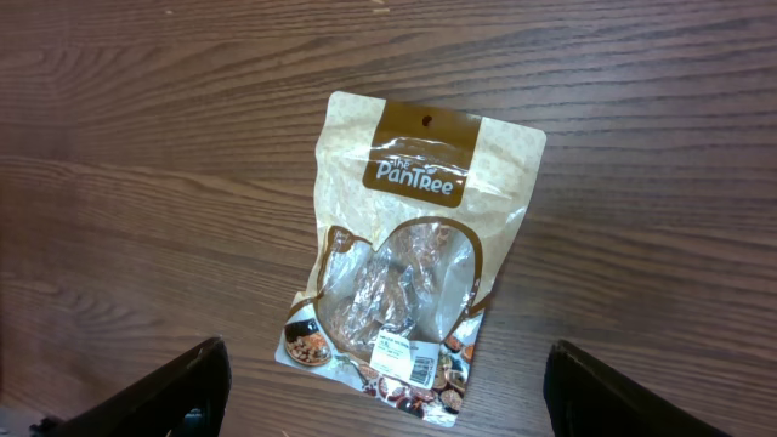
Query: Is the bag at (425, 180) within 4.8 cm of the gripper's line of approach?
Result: Yes.
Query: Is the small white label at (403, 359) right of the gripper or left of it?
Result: right
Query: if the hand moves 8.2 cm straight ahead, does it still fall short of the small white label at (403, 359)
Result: Yes.
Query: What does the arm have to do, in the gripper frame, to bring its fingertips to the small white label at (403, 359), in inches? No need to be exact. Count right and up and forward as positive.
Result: (1, -6, 6)
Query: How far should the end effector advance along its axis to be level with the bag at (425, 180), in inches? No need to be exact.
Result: 7
